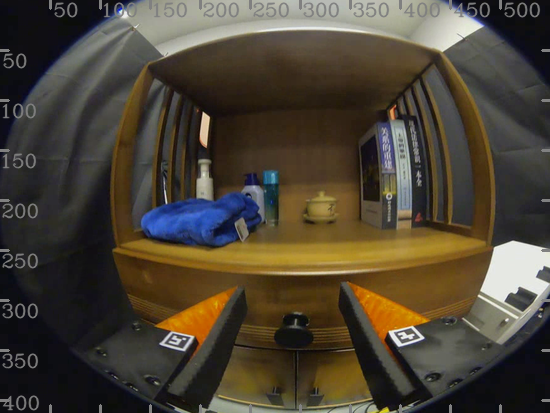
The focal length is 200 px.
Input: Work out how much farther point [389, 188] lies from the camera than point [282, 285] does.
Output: The gap is 15.6 centimeters.
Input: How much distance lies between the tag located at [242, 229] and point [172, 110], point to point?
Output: About 35.7 centimeters apart.
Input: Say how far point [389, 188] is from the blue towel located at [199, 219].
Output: They're about 34.9 centimeters apart.
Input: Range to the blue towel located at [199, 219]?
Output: Estimated at 27.4 centimeters.
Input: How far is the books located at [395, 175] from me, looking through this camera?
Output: Its depth is about 35.4 centimeters.
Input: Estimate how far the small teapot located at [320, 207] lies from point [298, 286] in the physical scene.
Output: 30.2 centimeters or so.
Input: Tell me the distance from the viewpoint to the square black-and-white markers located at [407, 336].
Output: That's 5.7 centimeters.
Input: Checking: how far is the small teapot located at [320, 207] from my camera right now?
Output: The camera is 47.4 centimeters from the small teapot located at [320, 207].
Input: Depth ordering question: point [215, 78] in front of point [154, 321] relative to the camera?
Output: no
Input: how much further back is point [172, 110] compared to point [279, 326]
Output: Point [172, 110] is 17.8 centimeters farther back.
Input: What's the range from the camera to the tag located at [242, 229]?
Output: 34.4 centimeters or so.
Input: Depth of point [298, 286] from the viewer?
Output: The depth is 20.0 centimeters.
